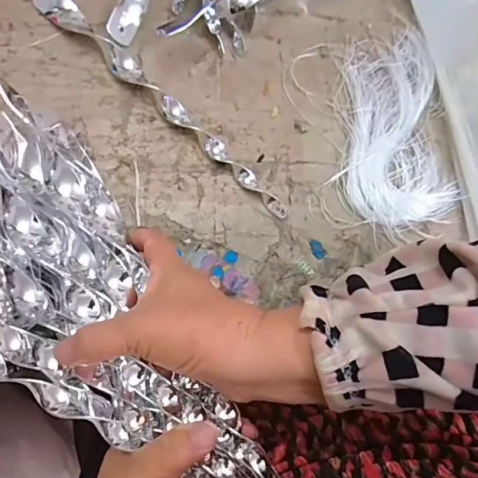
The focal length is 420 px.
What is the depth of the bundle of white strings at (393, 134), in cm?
35.8
